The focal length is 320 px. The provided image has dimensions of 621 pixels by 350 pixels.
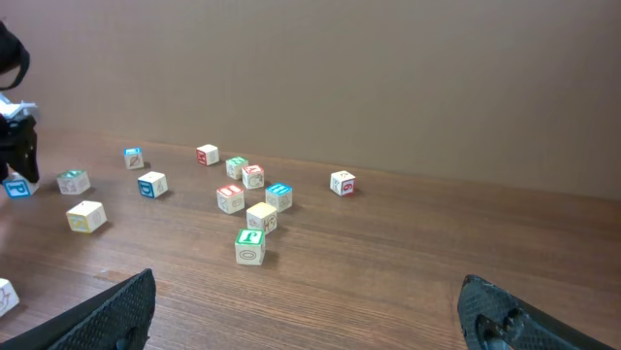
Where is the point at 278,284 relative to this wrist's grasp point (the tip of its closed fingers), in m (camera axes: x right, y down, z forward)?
(-0.031, 0.085, 0.246)

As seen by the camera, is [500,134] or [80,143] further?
[80,143]

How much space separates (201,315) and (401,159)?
17.57 inches

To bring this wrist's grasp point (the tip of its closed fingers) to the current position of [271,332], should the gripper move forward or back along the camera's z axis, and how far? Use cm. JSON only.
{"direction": "forward", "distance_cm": 19.1}

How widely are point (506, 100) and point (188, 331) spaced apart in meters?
0.563

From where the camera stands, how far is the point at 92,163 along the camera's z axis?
1.983 ft

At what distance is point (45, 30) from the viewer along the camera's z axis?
2.204ft

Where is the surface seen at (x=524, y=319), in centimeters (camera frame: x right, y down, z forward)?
(4.7, 3.2, 6.8)

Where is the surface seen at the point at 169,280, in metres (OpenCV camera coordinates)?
(-0.150, 0.115, 0.339)

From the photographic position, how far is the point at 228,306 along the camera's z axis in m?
0.310

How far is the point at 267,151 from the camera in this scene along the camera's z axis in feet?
2.188

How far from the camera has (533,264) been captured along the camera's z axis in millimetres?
383

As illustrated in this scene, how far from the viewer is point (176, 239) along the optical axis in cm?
40.3

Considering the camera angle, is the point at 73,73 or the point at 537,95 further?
the point at 73,73

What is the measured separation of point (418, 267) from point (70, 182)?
529mm

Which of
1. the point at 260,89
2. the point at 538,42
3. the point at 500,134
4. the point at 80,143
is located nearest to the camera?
the point at 538,42

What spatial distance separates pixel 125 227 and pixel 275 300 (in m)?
0.241

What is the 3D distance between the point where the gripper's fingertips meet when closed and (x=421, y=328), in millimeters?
254

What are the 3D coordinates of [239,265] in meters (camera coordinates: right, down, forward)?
(-0.079, 0.106, 0.364)

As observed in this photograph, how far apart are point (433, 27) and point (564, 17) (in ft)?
0.587

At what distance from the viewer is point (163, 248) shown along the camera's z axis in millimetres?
386

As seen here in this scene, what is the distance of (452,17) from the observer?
488 mm

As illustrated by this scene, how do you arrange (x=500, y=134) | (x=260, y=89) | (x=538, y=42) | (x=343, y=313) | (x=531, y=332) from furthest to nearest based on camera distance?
(x=260, y=89) → (x=500, y=134) → (x=538, y=42) → (x=343, y=313) → (x=531, y=332)

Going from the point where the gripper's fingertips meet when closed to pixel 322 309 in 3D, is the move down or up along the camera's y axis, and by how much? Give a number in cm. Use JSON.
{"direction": "down", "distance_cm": 10.0}

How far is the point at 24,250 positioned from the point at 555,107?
30.62 inches

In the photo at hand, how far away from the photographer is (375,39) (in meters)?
0.528

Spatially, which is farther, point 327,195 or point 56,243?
point 327,195
